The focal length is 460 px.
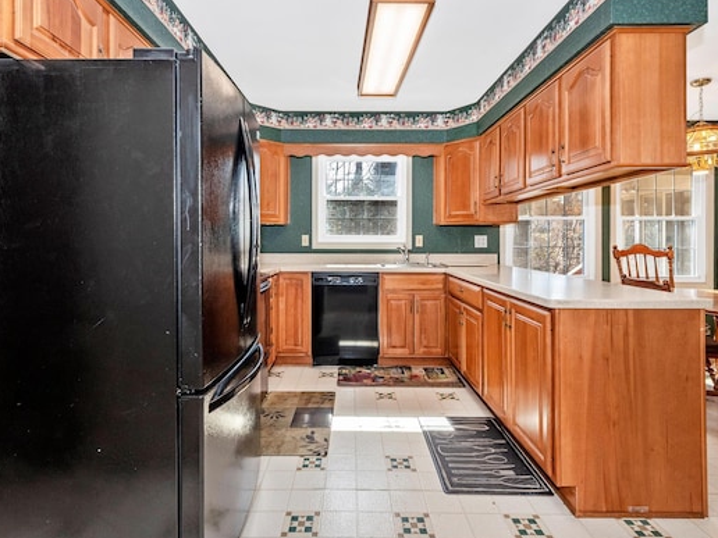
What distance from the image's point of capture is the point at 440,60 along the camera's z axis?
317 centimetres

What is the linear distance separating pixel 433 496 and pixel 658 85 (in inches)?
82.8

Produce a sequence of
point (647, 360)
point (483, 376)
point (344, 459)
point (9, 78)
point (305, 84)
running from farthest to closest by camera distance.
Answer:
point (305, 84), point (483, 376), point (344, 459), point (647, 360), point (9, 78)

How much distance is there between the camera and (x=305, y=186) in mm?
4620

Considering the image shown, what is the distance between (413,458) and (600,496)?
84 centimetres

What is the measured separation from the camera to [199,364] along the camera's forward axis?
4.16 feet

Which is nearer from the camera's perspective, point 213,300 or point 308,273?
point 213,300

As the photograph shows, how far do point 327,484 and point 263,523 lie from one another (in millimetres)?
373

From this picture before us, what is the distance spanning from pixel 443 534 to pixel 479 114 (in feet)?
11.4

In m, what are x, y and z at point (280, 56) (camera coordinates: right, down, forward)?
(-0.54, -1.45, 3.08)

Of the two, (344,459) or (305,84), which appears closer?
(344,459)

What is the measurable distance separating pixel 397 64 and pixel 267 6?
2.70ft

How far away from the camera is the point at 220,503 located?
145 centimetres

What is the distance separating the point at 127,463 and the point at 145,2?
1.97 m

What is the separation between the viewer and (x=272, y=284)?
3796 millimetres

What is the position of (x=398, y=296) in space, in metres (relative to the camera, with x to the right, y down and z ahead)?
(0.34, 0.24, 4.03)

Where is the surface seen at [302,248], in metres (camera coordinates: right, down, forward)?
(-0.58, -0.22, 4.67)

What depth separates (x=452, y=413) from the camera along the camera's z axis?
9.80 ft

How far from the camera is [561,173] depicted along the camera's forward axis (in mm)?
2678

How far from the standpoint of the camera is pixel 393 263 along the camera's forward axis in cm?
463

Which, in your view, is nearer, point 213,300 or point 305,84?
point 213,300

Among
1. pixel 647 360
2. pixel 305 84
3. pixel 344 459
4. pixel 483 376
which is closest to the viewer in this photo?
pixel 647 360

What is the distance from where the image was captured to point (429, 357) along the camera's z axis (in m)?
4.05
